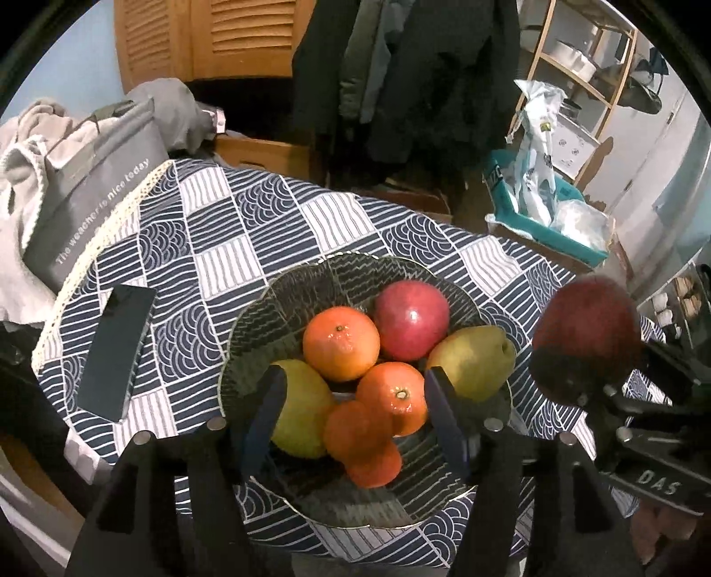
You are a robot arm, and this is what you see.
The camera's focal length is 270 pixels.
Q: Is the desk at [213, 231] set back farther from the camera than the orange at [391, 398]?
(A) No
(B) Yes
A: (B)
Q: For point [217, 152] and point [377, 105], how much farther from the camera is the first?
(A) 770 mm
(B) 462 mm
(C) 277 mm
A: (C)
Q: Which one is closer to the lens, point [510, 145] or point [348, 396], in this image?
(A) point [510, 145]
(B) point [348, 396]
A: (B)
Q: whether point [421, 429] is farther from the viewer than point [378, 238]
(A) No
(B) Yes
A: (A)
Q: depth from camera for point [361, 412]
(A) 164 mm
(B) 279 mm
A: (A)
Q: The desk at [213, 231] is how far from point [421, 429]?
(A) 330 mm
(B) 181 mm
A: (A)
